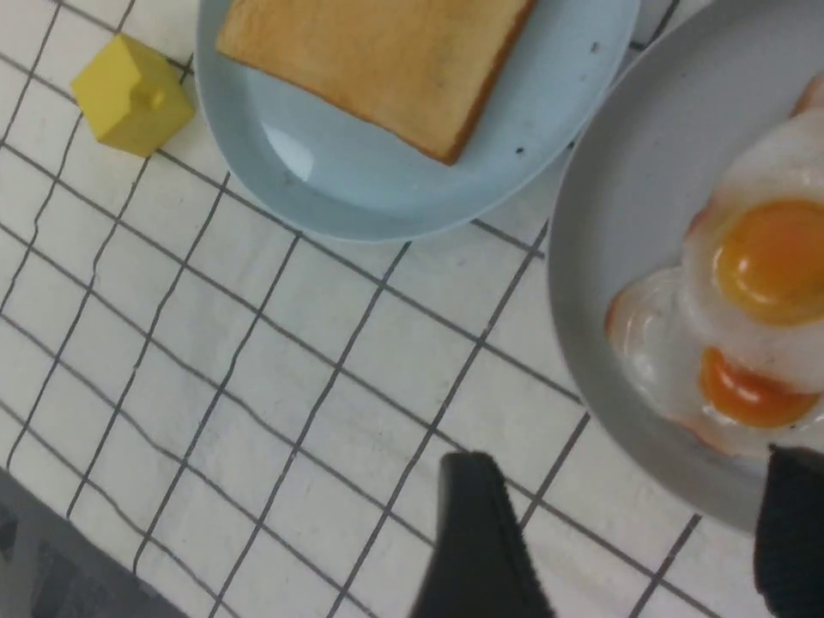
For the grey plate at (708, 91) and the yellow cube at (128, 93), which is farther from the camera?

The yellow cube is deeper.

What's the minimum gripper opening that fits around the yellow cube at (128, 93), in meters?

I'd estimate 0.050 m.

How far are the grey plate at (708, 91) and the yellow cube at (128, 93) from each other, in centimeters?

That's roughly 23.5 cm.

